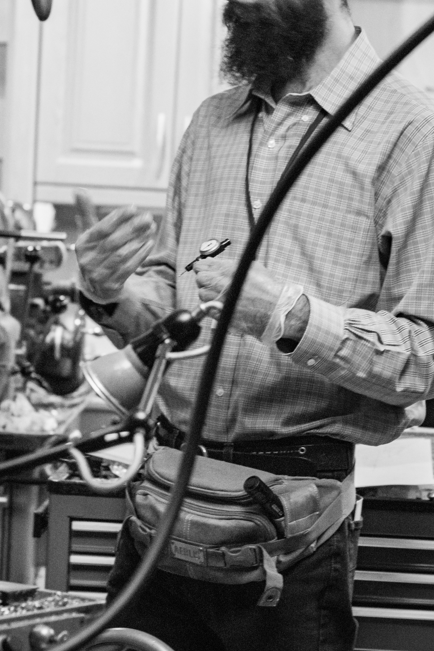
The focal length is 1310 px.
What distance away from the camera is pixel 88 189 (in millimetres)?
3651

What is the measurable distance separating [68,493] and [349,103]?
4.85 feet

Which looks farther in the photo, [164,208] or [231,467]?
[164,208]

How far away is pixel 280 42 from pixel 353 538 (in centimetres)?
66

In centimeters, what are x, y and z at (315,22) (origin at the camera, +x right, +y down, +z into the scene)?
(13, -41, 174)

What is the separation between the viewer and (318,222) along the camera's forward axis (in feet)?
5.51

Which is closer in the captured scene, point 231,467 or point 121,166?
point 231,467

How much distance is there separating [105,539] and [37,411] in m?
0.74

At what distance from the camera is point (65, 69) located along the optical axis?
363 cm

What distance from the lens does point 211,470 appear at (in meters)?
1.60

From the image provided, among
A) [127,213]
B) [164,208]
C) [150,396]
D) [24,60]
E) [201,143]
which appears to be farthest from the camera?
[24,60]

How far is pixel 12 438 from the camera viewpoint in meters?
2.54

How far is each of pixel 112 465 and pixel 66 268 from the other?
6.42 ft

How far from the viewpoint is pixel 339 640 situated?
164cm

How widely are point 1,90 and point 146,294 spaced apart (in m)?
2.18

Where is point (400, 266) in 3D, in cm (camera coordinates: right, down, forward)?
(23, -7, 164)

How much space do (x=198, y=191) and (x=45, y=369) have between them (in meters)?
1.17

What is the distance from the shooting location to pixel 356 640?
217cm

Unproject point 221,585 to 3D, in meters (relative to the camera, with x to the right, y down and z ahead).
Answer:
(0.01, 0.31, 1.59)

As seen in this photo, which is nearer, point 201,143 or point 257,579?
point 257,579

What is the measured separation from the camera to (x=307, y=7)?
1.73 meters

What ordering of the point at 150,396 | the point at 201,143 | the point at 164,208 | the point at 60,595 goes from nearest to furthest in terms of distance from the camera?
1. the point at 150,396
2. the point at 60,595
3. the point at 201,143
4. the point at 164,208

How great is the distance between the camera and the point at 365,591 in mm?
2181
